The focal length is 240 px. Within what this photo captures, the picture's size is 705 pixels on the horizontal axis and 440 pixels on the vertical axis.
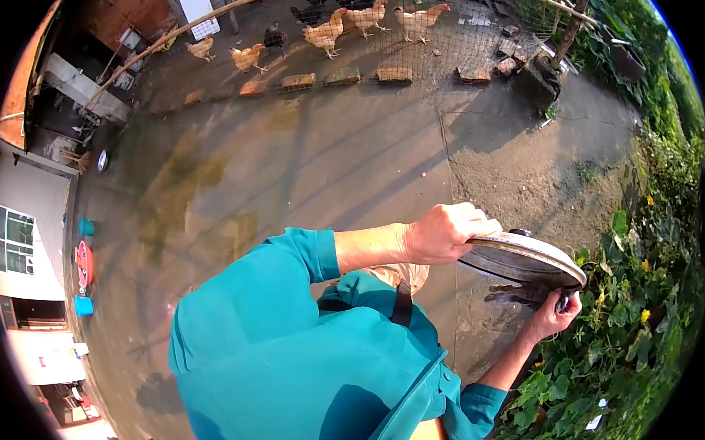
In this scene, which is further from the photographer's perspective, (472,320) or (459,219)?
(472,320)

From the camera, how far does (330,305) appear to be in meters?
0.428

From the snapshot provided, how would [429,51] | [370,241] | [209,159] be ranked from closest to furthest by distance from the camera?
1. [370,241]
2. [429,51]
3. [209,159]

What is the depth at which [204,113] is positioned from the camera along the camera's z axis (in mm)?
1586

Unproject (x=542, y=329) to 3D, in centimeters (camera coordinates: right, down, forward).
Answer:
(31.1, 18.3, 26.7)

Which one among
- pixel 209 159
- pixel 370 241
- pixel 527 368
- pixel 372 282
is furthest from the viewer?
pixel 209 159

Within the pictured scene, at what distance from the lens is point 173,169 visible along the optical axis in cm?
157.3

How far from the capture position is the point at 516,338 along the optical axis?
1.012 ft

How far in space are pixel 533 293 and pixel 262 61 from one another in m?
2.214

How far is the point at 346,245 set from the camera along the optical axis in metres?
0.307

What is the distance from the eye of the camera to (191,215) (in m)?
1.464

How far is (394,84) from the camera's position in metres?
1.341

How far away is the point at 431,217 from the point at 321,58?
1.684 meters

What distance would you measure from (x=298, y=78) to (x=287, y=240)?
153.3cm

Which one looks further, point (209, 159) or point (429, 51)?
point (209, 159)

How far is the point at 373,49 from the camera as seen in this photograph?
139.8 centimetres

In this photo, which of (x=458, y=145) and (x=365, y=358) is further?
(x=458, y=145)

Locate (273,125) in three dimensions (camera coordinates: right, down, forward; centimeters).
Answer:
(-53.8, -63.3, 145.8)

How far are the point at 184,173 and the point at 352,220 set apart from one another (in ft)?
4.758

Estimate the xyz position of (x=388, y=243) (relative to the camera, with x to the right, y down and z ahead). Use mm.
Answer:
(45, 30, 298)

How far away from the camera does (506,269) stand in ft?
1.311

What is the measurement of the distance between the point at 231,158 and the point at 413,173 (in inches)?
48.26

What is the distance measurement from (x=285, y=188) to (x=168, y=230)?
44.81 inches
